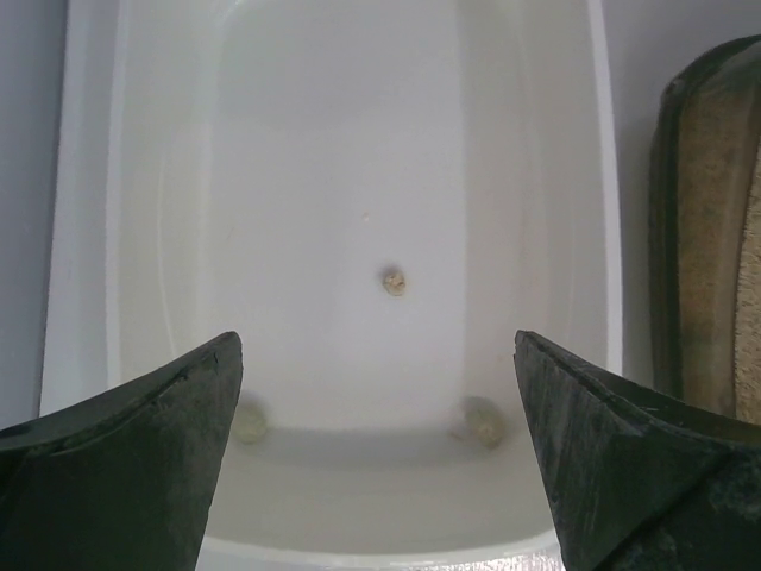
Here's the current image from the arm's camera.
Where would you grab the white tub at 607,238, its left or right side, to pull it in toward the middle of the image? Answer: left
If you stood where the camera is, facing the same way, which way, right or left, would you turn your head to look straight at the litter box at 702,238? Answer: right
